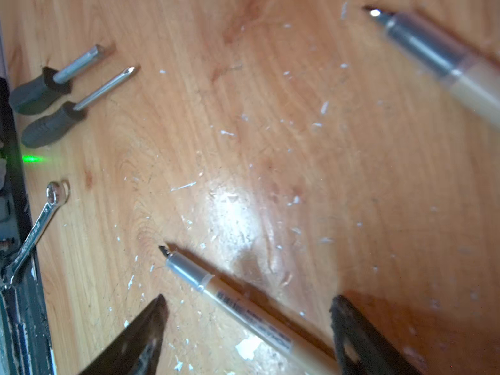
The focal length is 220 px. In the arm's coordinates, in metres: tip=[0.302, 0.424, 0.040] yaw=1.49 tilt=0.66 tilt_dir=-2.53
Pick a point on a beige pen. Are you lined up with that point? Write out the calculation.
Beige pen: at (240, 308)
Going straight down, the gripper lands at: (264, 288)
Gap right in the image ~ -0.009 m
Gap up in the image ~ -0.008 m
Image right, in the arm's axes = (cos(yaw), sin(yaw)) = (cos(1.49), sin(1.49)) = (0.081, 0.997)
Image up, in the arm's axes = (-sin(yaw), cos(yaw)) = (-0.997, 0.081)
Move = gap right * image right + gap up * image up = -0.009 * (0.081, 0.997) + (-0.008) * (-0.997, 0.081) = (0.007, -0.010) m
Goal = tip + move = (0.302, 0.424) + (0.007, -0.010) = (0.309, 0.414) m
Length of the move = sqrt(0.007**2 + (-0.010)**2) = 0.012 m
Lined up (within 0.02 m)? 0.012 < 0.02, so yes
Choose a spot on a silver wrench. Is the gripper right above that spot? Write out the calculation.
Silver wrench: at (33, 232)
Going straight down, the gripper lands at: (264, 288)
Gap right in the image ~ -0.256 m
Gap up in the image ~ 0.009 m
Image right, in the arm's axes = (cos(yaw), sin(yaw)) = (cos(1.49), sin(1.49)) = (0.081, 0.997)
Image up, in the arm's axes = (-sin(yaw), cos(yaw)) = (-0.997, 0.081)
Move = gap right * image right + gap up * image up = -0.256 * (0.081, 0.997) + 0.009 * (-0.997, 0.081) = (-0.030, -0.255) m
Goal = tip + move = (0.302, 0.424) + (-0.030, -0.255) = (0.272, 0.169) m
Length of the move = sqrt((-0.030)**2 + (-0.255)**2) = 0.257 m
Lined up (within 0.02 m)? 0.257 >= 0.02, so no
